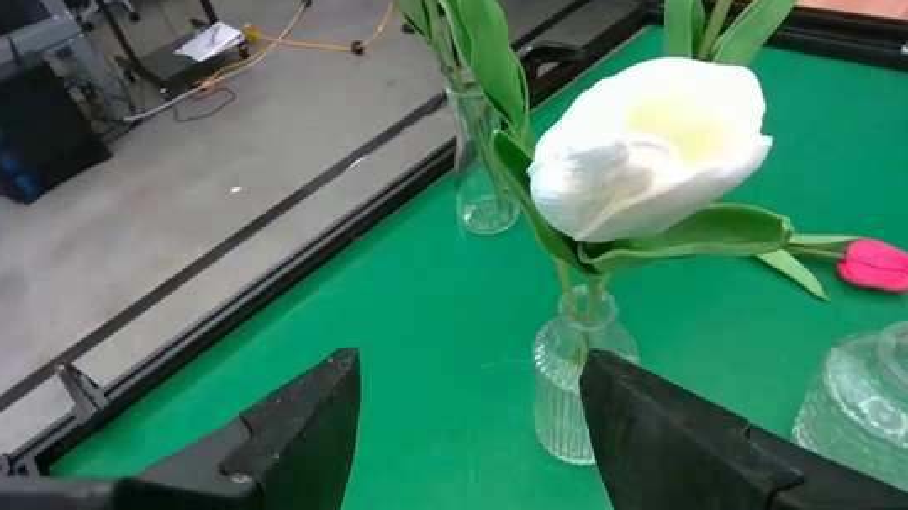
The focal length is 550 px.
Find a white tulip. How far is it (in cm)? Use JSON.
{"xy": [656, 142], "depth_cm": 8.1}
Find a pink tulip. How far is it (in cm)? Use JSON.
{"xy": [876, 266], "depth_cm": 39.2}
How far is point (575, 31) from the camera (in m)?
2.534
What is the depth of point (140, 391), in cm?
46.6
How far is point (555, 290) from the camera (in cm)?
45.9
